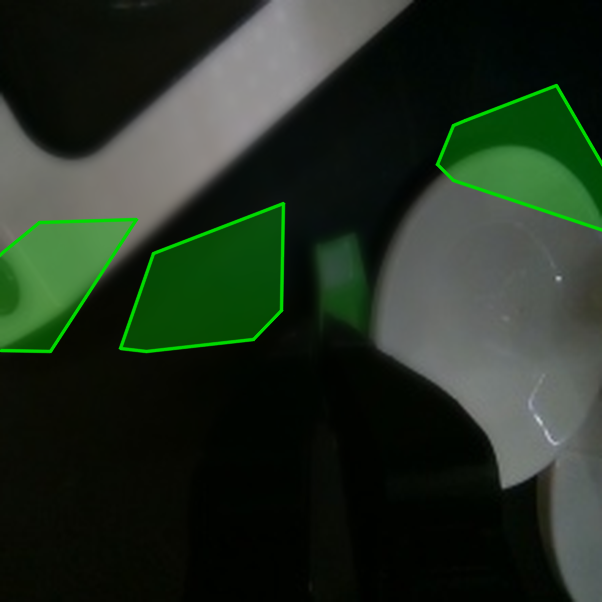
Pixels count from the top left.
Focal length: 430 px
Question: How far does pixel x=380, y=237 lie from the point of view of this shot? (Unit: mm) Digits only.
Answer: 156

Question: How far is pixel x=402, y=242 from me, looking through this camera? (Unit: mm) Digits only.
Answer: 150

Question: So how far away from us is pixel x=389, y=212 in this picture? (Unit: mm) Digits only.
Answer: 156

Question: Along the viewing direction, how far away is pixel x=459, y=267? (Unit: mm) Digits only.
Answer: 158

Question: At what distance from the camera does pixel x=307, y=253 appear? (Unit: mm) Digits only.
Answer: 152

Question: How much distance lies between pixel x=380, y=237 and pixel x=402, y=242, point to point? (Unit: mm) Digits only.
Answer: 9

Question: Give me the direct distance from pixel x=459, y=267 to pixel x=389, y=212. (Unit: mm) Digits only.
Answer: 31

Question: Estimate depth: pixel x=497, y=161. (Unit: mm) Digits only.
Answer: 153

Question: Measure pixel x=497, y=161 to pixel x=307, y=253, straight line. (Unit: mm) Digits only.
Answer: 73

